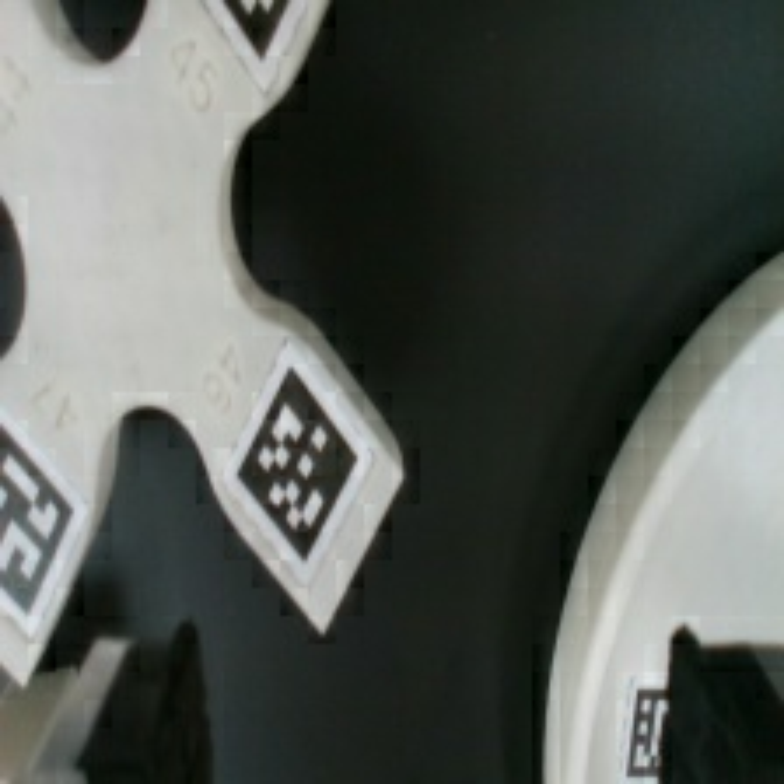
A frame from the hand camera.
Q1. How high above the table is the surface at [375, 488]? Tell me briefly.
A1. The surface at [375, 488] is 38 mm above the table.

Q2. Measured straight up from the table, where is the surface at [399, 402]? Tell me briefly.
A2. The surface at [399, 402] is 0 mm above the table.

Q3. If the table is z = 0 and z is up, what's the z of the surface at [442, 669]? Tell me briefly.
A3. The surface at [442, 669] is 0 mm above the table.

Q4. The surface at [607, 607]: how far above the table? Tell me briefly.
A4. The surface at [607, 607] is 17 mm above the table.

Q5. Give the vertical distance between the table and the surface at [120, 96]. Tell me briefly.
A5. Relative to the table, the height of the surface at [120, 96] is 37 mm.

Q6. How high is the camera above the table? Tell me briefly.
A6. The camera is 157 mm above the table.

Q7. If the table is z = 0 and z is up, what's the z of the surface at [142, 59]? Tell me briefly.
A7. Measured up from the table, the surface at [142, 59] is at 37 mm.

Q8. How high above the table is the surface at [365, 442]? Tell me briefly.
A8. Relative to the table, the height of the surface at [365, 442] is 38 mm.

